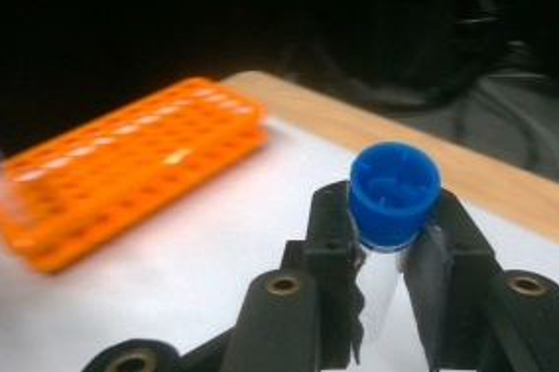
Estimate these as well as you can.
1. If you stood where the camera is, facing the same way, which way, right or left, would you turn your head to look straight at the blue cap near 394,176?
right
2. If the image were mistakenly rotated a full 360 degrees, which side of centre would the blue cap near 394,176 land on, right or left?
right
